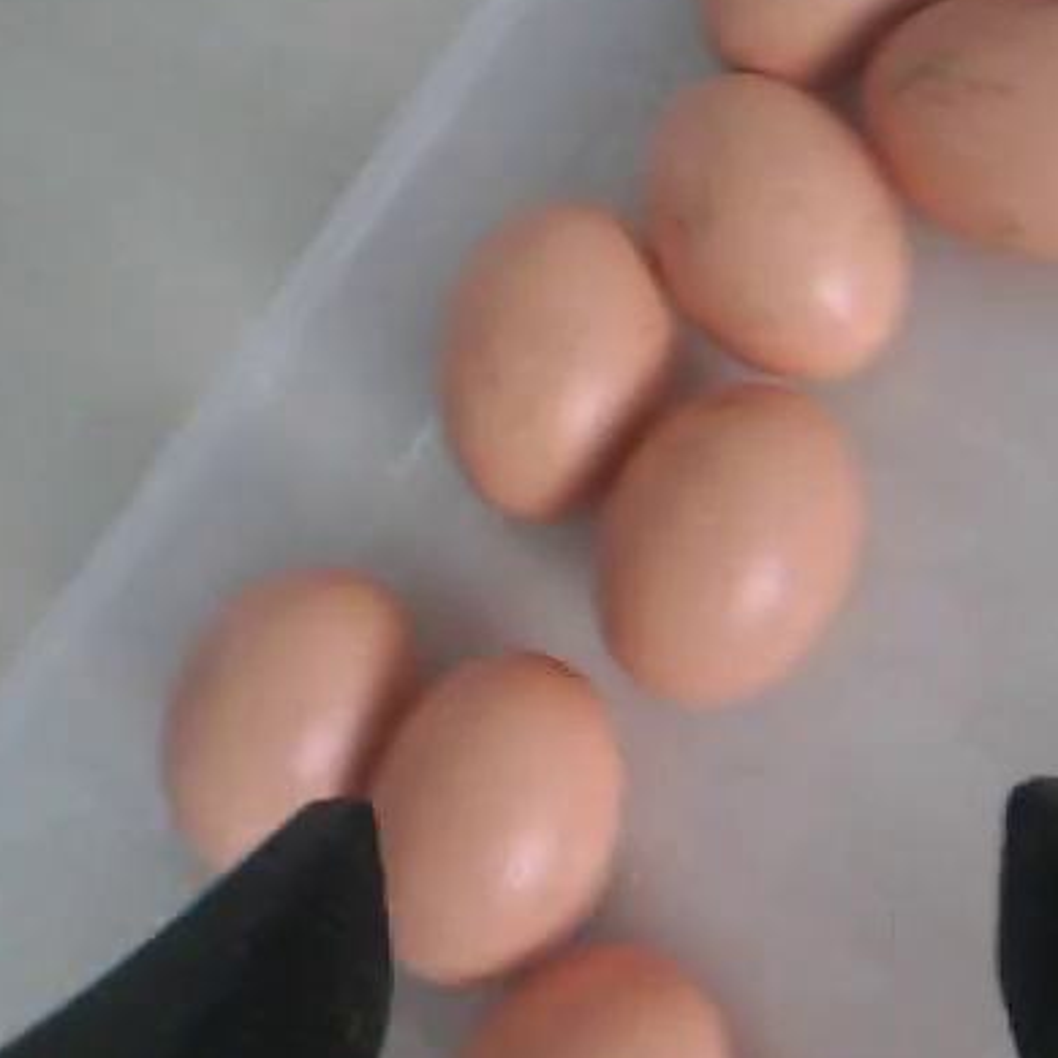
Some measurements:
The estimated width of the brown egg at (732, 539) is 0.045 meters.
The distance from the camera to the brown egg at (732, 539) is 0.216 meters.
